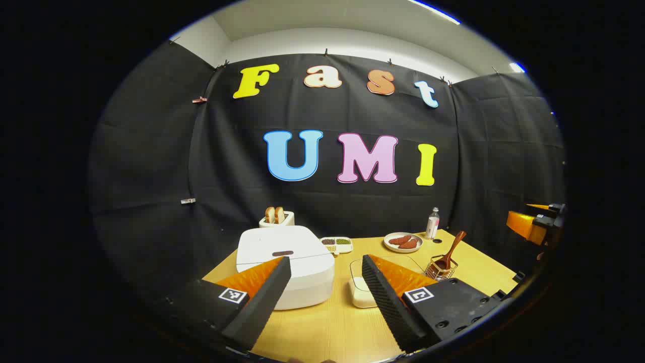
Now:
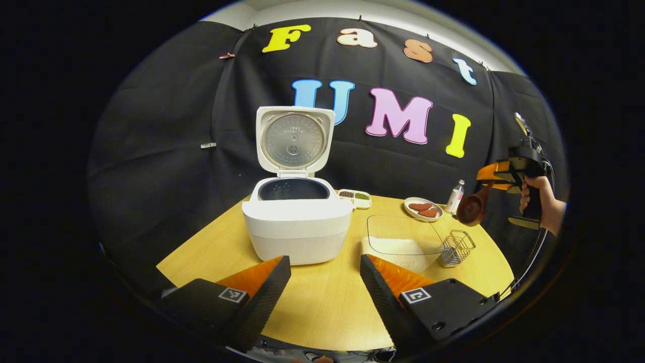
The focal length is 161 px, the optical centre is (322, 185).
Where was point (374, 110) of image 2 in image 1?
[343, 157]
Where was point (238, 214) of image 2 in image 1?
[228, 269]
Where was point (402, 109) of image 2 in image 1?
[369, 151]
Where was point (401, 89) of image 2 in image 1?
[367, 130]
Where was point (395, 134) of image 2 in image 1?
[366, 178]
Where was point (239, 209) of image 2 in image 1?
[228, 263]
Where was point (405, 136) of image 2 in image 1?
[376, 178]
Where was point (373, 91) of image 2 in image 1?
[340, 137]
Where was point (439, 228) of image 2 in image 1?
[421, 256]
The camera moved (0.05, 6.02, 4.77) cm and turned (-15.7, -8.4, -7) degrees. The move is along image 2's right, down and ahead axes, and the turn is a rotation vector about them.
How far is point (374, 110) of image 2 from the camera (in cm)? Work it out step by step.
In image 1: (343, 157)
Lens distortion: too large to triangulate
Depth by eye ~ 70.1 cm
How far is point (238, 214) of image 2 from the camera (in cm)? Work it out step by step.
In image 1: (228, 269)
Lens distortion: too large to triangulate
Depth by eye ~ 53.5 cm
